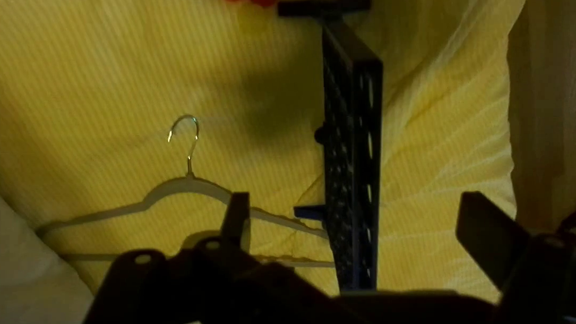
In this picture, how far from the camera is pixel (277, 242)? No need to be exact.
567 mm

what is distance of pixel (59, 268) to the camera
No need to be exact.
512 mm

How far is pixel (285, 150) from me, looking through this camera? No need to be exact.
499 mm

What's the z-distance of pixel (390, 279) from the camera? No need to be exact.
619 mm

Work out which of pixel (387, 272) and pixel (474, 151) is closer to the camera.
Pixel (474, 151)

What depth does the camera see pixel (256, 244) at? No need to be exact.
563 mm

